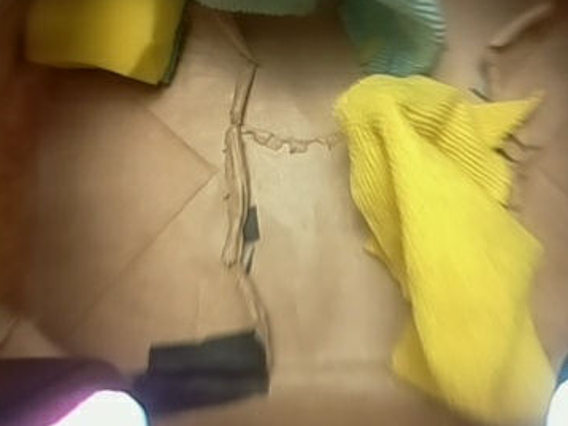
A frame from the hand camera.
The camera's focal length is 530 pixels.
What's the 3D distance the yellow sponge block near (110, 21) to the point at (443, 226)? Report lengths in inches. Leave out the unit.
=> 5.3
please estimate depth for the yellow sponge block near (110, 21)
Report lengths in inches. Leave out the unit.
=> 7.3
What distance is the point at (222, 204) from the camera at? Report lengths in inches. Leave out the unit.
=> 7.8
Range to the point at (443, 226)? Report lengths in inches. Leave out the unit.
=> 5.6
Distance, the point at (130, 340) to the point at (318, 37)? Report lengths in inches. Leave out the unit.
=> 5.3
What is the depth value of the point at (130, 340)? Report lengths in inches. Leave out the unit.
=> 7.7
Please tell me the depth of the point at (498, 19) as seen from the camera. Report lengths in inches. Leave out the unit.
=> 7.6
